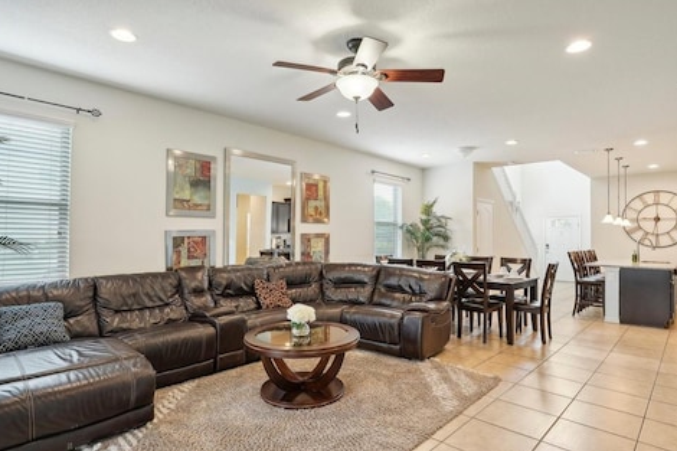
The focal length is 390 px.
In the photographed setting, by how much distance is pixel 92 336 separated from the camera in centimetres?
339

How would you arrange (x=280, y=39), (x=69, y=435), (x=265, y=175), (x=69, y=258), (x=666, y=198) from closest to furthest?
(x=69, y=435) < (x=280, y=39) < (x=69, y=258) < (x=265, y=175) < (x=666, y=198)

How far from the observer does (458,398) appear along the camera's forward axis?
123 inches

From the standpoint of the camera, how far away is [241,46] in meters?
3.09

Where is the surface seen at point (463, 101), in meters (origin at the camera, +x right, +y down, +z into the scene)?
(1.38, -1.37, 4.30)

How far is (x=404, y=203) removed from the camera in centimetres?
803

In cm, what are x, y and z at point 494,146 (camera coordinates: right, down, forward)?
(257, -130, 638)

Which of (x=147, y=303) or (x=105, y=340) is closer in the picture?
(x=105, y=340)

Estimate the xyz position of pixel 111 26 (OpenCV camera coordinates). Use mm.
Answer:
(-1635, -1435, 2829)

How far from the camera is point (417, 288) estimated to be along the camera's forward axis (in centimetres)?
485

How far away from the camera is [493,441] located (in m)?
2.51

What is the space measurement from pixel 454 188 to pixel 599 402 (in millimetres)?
5378

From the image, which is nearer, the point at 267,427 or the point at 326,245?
the point at 267,427

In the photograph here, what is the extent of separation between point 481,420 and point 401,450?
2.53 feet

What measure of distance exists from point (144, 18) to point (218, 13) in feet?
1.75

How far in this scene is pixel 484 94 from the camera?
406cm

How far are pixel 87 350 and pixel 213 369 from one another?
1.16m

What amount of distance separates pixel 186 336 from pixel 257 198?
2.38m

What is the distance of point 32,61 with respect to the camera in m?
3.44

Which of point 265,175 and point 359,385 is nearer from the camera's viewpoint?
point 359,385

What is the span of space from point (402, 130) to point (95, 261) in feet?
13.4

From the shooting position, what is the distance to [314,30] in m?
2.81

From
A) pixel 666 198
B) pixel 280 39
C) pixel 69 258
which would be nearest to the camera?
pixel 280 39
